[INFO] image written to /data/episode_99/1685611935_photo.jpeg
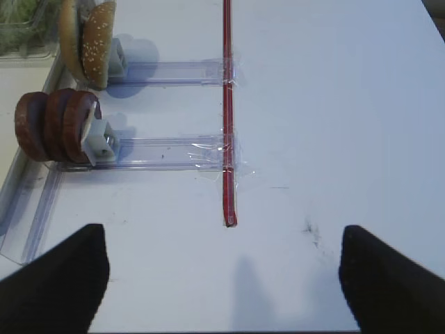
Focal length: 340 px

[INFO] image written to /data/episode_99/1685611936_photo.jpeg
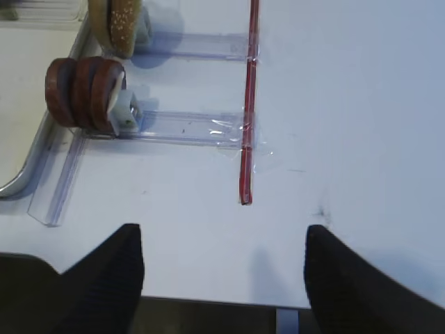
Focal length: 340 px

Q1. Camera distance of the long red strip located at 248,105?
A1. The camera depth at the long red strip located at 248,105 is 36 cm.

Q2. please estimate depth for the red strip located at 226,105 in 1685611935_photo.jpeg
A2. Looking through the camera, the red strip located at 226,105 in 1685611935_photo.jpeg is about 37 cm away.

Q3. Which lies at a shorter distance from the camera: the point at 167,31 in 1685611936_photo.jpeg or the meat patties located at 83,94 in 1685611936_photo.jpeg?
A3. Of the point at 167,31 in 1685611936_photo.jpeg and the meat patties located at 83,94 in 1685611936_photo.jpeg, nearest the camera position is the meat patties located at 83,94 in 1685611936_photo.jpeg.

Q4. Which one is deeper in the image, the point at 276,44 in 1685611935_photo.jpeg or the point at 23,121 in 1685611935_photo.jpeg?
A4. Of the point at 23,121 in 1685611935_photo.jpeg and the point at 276,44 in 1685611935_photo.jpeg, the camera is farther from the point at 276,44 in 1685611935_photo.jpeg.

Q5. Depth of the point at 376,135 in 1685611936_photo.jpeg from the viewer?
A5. The range from the camera to the point at 376,135 in 1685611936_photo.jpeg is 34 cm.

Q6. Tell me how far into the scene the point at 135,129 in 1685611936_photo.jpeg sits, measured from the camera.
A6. The point at 135,129 in 1685611936_photo.jpeg has a depth from the camera of 34 cm.

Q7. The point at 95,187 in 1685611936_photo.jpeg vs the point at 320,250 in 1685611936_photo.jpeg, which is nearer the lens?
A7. Of the point at 95,187 in 1685611936_photo.jpeg and the point at 320,250 in 1685611936_photo.jpeg, nearest the camera position is the point at 320,250 in 1685611936_photo.jpeg.

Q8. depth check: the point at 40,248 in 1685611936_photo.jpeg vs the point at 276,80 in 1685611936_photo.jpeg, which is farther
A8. For the point at 40,248 in 1685611936_photo.jpeg versus the point at 276,80 in 1685611936_photo.jpeg, the deeper object is the point at 276,80 in 1685611936_photo.jpeg.

